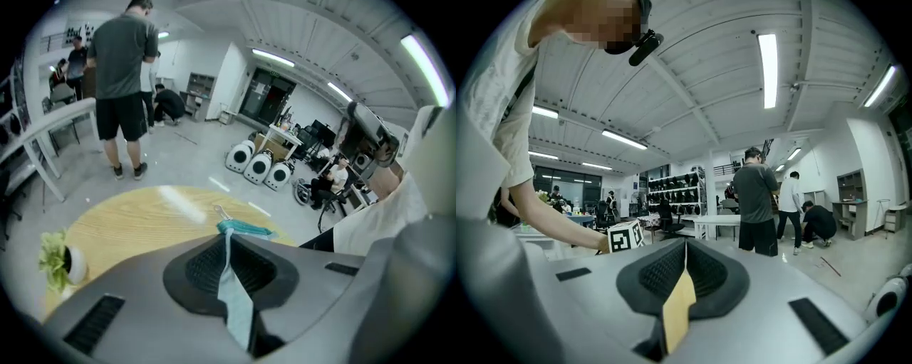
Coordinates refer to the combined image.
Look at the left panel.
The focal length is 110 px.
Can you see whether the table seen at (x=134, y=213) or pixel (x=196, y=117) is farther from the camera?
Pixel (x=196, y=117).
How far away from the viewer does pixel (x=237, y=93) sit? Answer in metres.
3.734 m.
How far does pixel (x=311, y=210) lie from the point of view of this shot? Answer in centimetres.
163.7 cm.
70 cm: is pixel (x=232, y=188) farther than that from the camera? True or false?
True.
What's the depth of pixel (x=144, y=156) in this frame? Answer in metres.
1.282 m.
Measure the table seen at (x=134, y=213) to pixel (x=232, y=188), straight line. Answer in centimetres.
126.4 cm.
